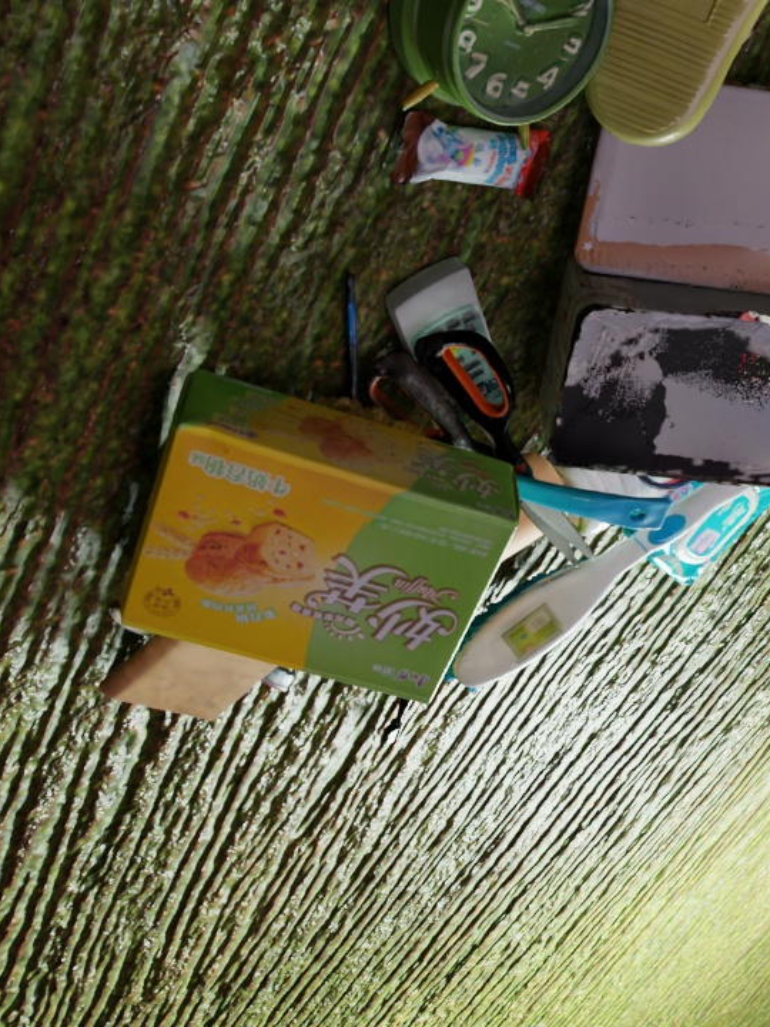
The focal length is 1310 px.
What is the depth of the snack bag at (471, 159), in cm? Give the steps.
Edges: (402, 146), (544, 167)
True span across the line of sight ≈ 8.4 cm
Apparent span = sqrt((544 - 402)^2 + (167 - 146)^2) = 144 px
Depth = focal length * true span / apparent span = 1310 * 8.4 / 144 = 76.4 cm
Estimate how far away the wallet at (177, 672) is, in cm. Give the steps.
Edges: (100, 689), (273, 667)
True span across the line of sight ≈ 12.1 cm
Apparent span = sqrt((273 - 100)^2 + (689 - 667)^2) = 174 px
Depth = focal length * true span / apparent span = 1310 * 12.1 / 174 = 91.1 cm
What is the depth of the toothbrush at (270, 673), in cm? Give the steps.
Edges: (110, 617), (294, 683)
True span across the line of sight ≈ 13.9 cm
Apparent span = sqrt((294 - 110)^2 + (683 - 617)^2) = 195 px
Depth = focal length * true span / apparent span = 1310 * 13.9 / 195 = 93.4 cm
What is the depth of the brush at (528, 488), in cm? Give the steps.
Edges: (321, 402), (663, 513)
True span across the line of sight ≈ 23.2 cm
Apparent span = sqrt((663 - 321)^2 + (513 - 402)^2) = 360 px
Depth = focal length * true span / apparent span = 1310 * 23.2 / 360 = 84.4 cm
